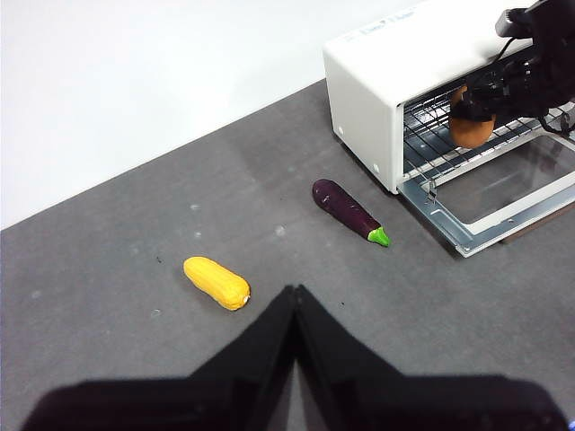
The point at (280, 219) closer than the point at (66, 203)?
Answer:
yes
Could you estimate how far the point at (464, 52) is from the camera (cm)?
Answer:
about 54.6 cm
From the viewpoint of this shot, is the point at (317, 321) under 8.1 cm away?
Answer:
no
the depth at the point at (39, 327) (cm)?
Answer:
about 65.3 cm
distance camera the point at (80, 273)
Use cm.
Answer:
about 70.9 cm
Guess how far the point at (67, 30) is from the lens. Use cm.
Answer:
about 66.4 cm
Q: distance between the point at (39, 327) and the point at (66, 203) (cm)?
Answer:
about 28.4 cm
